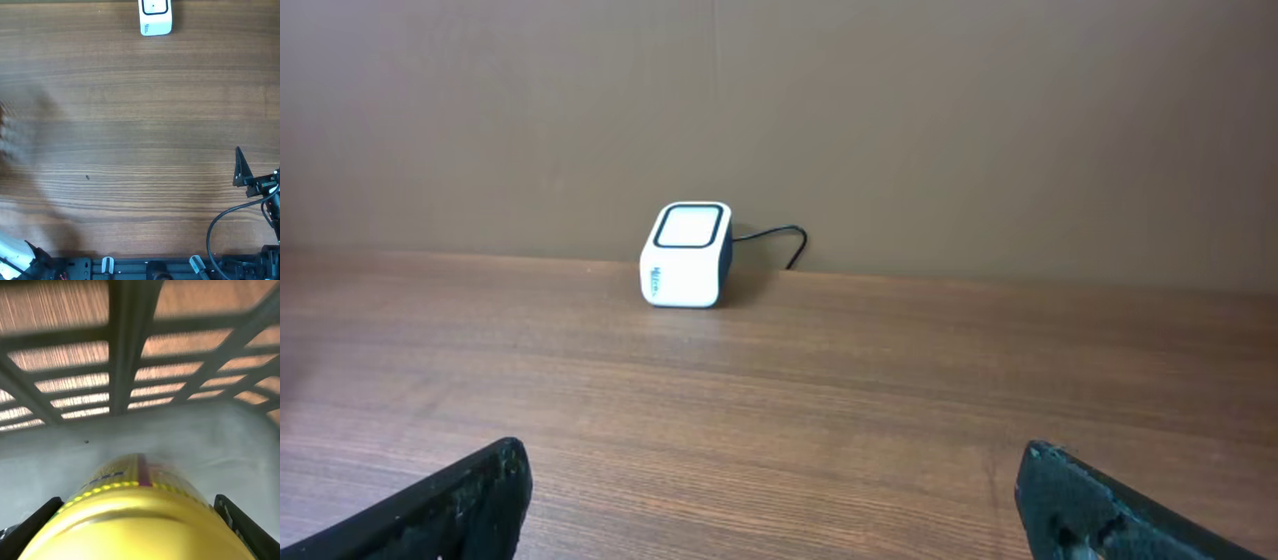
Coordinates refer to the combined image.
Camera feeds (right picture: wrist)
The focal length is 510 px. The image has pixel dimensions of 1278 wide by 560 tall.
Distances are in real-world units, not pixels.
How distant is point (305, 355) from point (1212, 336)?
89.5cm

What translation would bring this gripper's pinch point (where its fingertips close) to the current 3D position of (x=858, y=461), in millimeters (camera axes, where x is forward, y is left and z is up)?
(257, -58, -93)

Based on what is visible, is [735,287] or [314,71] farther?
[314,71]

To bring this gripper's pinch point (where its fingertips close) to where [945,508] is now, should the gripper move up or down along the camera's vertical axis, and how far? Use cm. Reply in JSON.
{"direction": "down", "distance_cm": 10.9}

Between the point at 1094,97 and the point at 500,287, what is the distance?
723 mm

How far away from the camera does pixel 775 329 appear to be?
1.717 feet

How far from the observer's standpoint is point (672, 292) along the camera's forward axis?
1.839ft

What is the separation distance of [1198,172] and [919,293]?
31.7 centimetres

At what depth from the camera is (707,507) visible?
12.64 inches

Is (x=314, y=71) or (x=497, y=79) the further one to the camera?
(x=314, y=71)

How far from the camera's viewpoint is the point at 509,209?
0.726 m

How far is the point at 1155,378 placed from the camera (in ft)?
1.391

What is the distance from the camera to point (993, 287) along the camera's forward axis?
1.949 ft

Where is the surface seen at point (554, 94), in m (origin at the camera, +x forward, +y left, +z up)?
(0.640, 0.281, 0.235)

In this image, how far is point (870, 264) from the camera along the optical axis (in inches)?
25.73

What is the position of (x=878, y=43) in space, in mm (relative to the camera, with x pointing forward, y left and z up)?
(543, -112, 253)

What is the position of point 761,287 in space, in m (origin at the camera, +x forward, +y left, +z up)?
(0.614, 0.016, -0.010)

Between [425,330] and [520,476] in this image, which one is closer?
[520,476]

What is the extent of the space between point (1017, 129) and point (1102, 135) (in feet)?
0.282

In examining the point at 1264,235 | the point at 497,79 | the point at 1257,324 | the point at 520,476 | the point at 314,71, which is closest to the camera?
the point at 520,476

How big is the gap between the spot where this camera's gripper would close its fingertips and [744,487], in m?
0.261

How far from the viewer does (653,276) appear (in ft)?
1.824

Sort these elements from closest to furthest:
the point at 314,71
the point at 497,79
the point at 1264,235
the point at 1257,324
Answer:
the point at 1257,324 < the point at 1264,235 < the point at 497,79 < the point at 314,71

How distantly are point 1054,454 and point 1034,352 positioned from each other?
1.413ft

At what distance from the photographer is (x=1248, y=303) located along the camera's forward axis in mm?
540

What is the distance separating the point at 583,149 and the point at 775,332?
0.369 m

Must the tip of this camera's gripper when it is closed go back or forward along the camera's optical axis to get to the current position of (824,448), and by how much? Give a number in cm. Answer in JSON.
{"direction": "forward", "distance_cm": 26.9}
